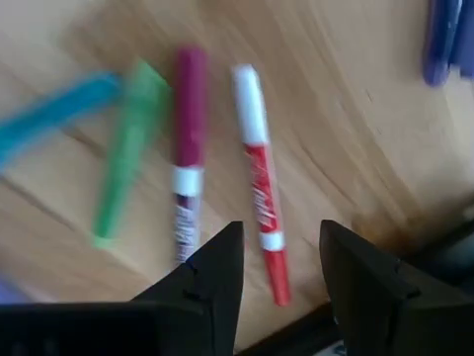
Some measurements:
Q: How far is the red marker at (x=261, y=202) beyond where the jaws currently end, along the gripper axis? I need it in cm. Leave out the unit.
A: 4.7
